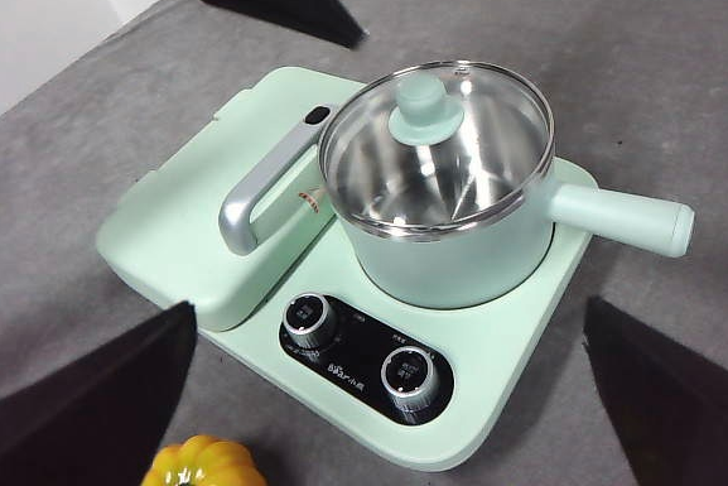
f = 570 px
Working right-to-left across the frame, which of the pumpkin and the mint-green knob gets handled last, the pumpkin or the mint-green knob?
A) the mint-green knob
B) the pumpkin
B
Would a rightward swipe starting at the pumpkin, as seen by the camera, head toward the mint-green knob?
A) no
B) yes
B
